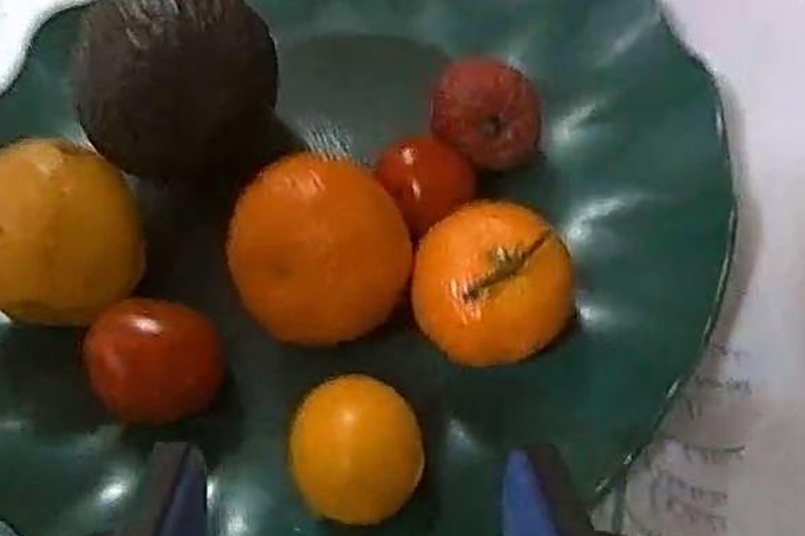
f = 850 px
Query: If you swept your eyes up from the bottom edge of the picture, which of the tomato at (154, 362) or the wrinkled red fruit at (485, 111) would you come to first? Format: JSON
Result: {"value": "the tomato"}
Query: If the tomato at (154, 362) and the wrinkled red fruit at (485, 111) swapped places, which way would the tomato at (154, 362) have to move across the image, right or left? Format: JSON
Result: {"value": "right"}
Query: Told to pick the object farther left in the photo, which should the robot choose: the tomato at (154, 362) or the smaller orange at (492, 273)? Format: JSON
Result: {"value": "the tomato"}
